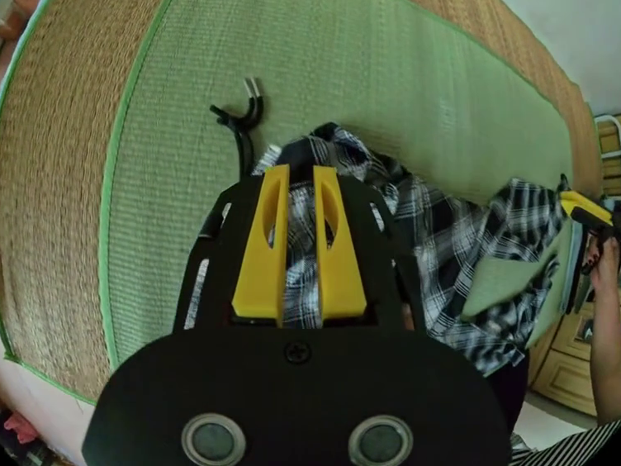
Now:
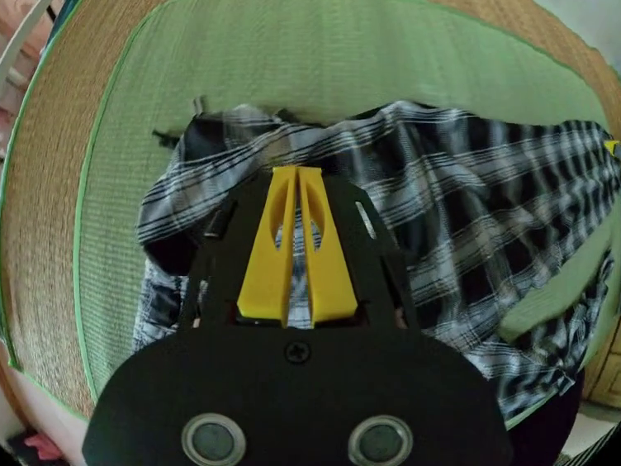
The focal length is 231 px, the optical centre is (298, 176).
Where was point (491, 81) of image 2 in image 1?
[488, 105]
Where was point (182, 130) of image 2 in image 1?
[244, 109]
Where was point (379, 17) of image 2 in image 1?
[415, 32]
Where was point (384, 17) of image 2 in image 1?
[419, 33]
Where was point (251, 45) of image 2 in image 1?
[309, 32]
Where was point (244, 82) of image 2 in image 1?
[304, 68]
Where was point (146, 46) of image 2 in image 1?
[192, 4]
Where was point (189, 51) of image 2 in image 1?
[245, 22]
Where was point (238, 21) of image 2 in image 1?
[295, 3]
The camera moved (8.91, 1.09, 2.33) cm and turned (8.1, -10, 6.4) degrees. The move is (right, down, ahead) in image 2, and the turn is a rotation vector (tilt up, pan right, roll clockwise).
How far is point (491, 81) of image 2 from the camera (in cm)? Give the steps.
Match in image 1: (488, 105)
Lens distortion: too large to triangulate
Depth ≈ 22.6 cm
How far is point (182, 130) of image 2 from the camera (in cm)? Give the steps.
Match in image 1: (244, 109)
Lens distortion: too large to triangulate
Depth ≈ 20.0 cm
